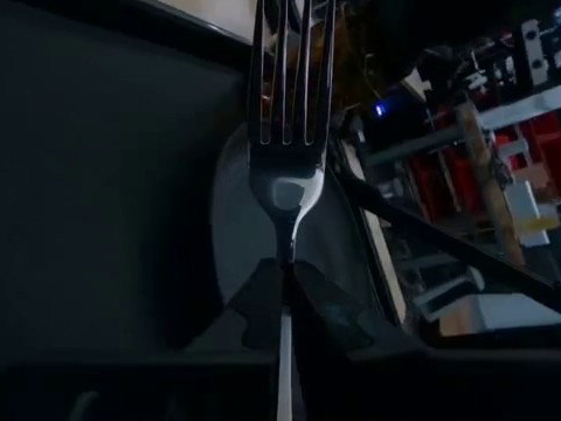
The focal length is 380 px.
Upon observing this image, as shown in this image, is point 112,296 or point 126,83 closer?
point 112,296

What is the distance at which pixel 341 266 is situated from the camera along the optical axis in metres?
0.41

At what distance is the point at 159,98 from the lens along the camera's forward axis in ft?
0.86

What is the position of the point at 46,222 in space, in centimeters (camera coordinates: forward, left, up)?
(17.1, 11.1, -0.6)

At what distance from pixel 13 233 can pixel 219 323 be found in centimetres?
13.9

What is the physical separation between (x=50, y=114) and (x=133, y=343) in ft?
0.42

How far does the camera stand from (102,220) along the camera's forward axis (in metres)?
0.20

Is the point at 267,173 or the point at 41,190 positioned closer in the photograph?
the point at 267,173

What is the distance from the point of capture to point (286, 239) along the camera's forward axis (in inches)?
4.24

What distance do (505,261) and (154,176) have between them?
0.34m

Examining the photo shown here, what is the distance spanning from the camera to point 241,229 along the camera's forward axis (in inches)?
11.05

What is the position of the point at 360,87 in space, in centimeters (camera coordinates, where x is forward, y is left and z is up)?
(42.2, -8.7, 13.5)

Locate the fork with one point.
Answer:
[288,129]

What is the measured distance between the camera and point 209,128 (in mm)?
303

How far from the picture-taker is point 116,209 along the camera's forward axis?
0.677 ft

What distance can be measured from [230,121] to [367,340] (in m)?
0.29

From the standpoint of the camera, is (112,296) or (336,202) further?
(336,202)

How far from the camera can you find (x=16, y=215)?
0.525ft
